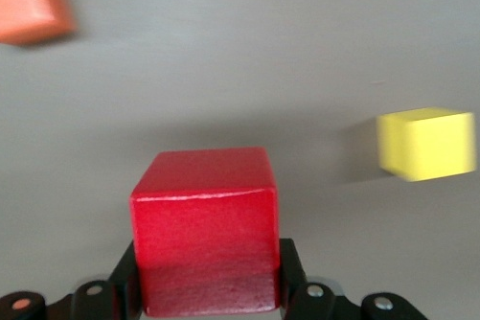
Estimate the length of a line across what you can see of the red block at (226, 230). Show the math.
Actual size ≈ 4.9 cm
Edges: (134, 236), (277, 228)
Size in the image = √((277 - 134)² + (236 - 228)²) = 143 px
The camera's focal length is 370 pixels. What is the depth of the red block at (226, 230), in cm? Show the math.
Distance from the camera = focal length × actual size / size in the image = 370 × 4.9 / 143 = 12.7 cm
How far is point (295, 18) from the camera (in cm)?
30.5
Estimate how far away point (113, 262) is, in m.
0.315
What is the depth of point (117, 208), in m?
0.310
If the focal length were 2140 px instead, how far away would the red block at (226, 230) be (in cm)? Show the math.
Distance from the camera = focal length × actual size / size in the image = 2140 × 4.9 / 143 = 73.3 cm
